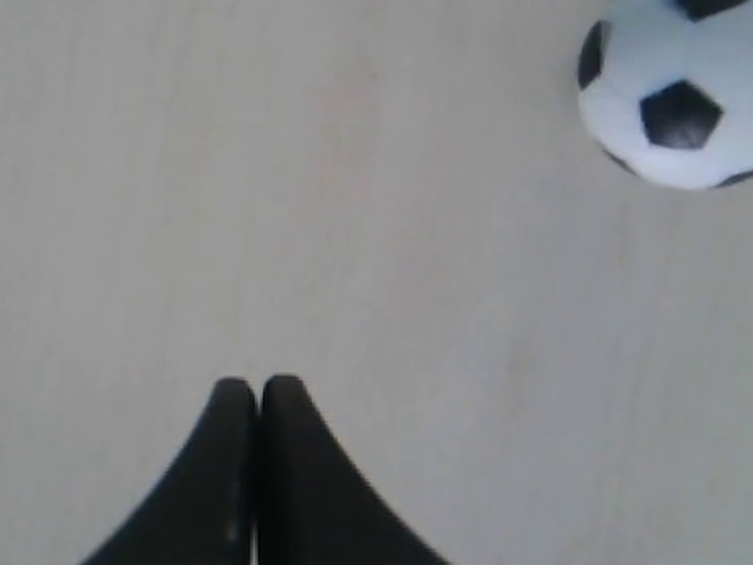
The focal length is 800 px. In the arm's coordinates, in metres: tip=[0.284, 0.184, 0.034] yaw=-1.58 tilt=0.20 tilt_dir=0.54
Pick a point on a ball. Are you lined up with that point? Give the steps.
Ball: pixel (686, 74)
Where the gripper would land: (280, 346)
Error right in the image ≈ 0.058 m
Error up in the image ≈ 0.055 m
Image right, in the arm's axes = (cos(yaw), sin(yaw)) = (cos(-1.58), sin(-1.58)) = (-0.009, -1.000)
Image up, in the arm's axes = (-sin(yaw), cos(yaw)) = (1.000, -0.009)
Move = error right * image right + error up * image up = 0.058 * (-0.009, -1.000) + 0.055 * (1.000, -0.009) = (0.054, -0.058) m
New position = tip + move = (0.284, 0.184) + (0.054, -0.058) = (0.338, 0.126) m
Distance to move = sqrt(0.054^2 + (-0.058)^2) = 0.079 m
Lined up (within 0.02 m)? 0.079 >= 0.02, so no
